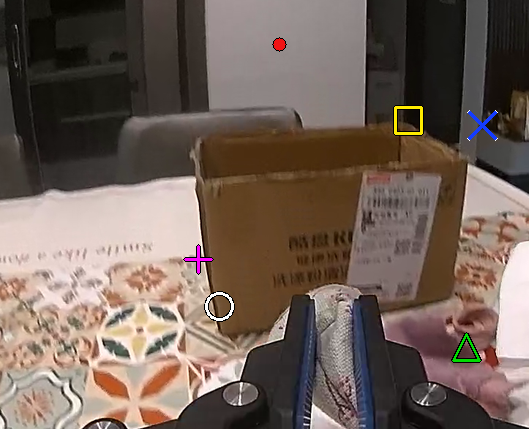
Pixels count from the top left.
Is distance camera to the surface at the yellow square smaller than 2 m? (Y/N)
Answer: N
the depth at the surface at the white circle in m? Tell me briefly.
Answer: 0.38 m, roughly.
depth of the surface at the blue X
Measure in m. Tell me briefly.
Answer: Maybe 2.49 m.
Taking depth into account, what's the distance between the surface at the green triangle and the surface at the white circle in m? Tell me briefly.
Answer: Straight line: 0.21 m.
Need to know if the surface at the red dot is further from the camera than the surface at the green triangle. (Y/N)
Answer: Y
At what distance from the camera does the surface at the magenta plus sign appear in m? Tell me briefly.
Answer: 0.54 m.
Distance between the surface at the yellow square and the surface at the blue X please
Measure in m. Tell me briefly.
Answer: About 1.18 m.
